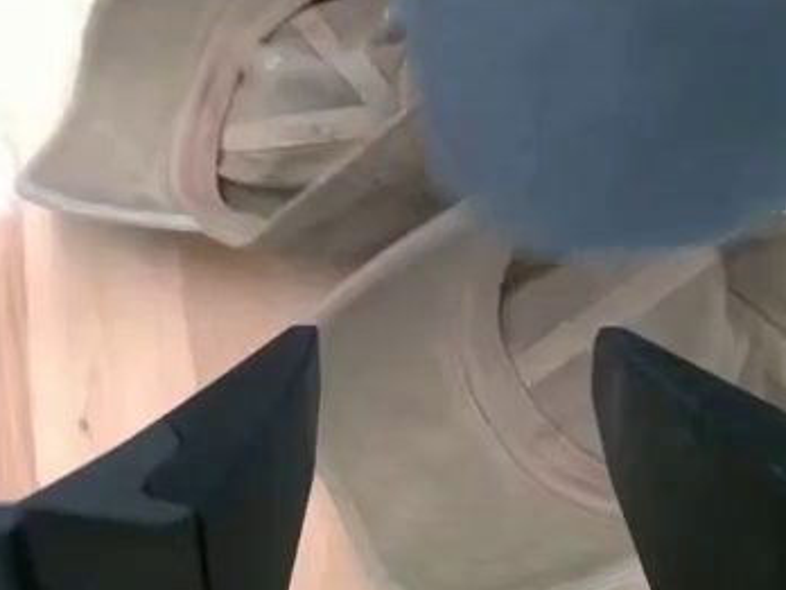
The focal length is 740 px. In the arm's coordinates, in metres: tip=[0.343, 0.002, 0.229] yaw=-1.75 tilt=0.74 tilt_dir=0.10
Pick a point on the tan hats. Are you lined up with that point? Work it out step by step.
Tan hats: pixel (572, 412)
Where the gripper would land if lowered vertically: (532, 465)
Error right in the picture ≈ 0.017 m
Error up in the picture ≈ 0.021 m
Picture right, in the arm's axes = (cos(yaw), sin(yaw)) = (cos(-1.75), sin(-1.75)) = (-0.178, -0.984)
Picture up, in the arm's axes = (-sin(yaw), cos(yaw)) = (0.984, -0.178)
Move = error right × picture right + error up × picture up = 0.017 × (-0.178, -0.984) + 0.021 × (0.984, -0.178) = (0.018, -0.020) m
New position = tip + move = (0.343, 0.002) + (0.018, -0.020) = (0.361, -0.018) m
Distance to move = √(0.018² + (-0.020)²) = 0.027 m
Lined up (within 0.02 m)? 0.027 ≥ 0.02, so no
